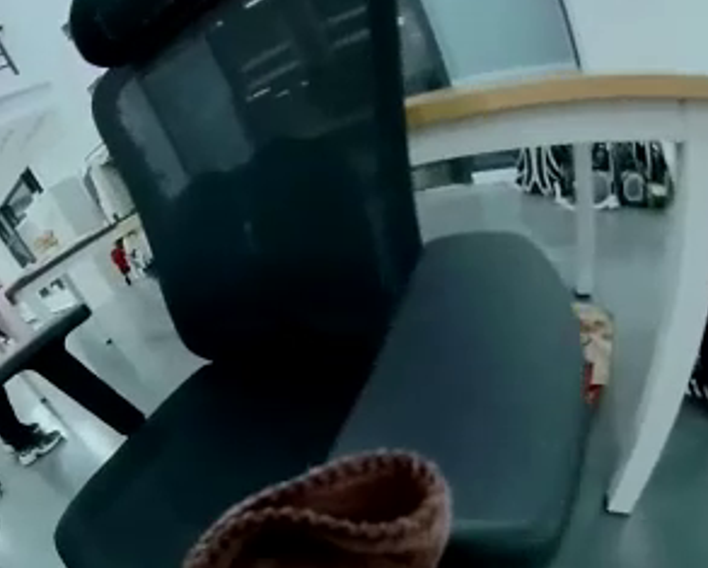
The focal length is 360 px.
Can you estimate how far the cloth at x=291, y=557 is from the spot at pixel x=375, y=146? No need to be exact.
roughly 0.42 m
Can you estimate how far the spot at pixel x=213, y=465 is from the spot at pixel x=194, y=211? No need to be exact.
roughly 0.37 m
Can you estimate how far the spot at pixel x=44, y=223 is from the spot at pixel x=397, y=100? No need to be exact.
roughly 5.19 m
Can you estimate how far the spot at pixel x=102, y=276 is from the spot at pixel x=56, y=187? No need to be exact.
roughly 1.23 m
